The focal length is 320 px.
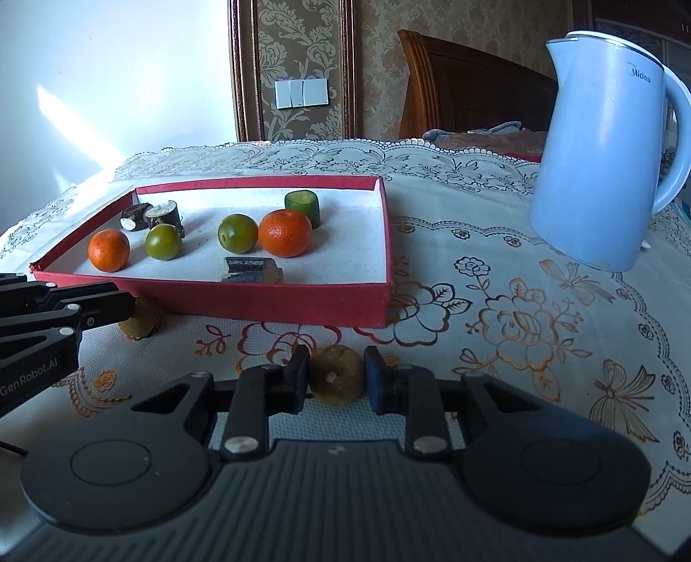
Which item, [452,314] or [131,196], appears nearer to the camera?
[452,314]

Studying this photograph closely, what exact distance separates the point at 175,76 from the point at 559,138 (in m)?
0.928

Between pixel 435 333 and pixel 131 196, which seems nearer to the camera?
pixel 435 333

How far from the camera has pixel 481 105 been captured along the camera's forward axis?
1.167m

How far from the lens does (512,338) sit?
0.177 meters

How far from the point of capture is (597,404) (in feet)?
0.416

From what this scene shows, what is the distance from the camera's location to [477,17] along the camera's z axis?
1056mm

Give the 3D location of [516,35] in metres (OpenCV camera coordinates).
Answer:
(1.024, -1.341, 1.217)

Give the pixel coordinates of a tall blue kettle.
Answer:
(605, 151)

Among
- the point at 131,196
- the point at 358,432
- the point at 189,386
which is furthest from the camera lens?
the point at 131,196

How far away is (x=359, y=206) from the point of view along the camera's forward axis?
332 mm

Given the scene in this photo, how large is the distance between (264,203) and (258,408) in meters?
0.296

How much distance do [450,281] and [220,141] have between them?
2.845 feet

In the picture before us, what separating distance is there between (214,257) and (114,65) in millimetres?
855

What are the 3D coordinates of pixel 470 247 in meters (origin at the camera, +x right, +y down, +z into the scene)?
(0.119, -0.023, 0.265)

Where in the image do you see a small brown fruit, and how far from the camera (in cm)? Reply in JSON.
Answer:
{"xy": [337, 383], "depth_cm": 12.3}

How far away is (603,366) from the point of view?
0.147m

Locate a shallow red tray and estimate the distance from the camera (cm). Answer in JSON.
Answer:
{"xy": [259, 298], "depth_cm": 18.4}

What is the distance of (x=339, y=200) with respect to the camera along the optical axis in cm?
33.2

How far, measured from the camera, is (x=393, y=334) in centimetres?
18.7
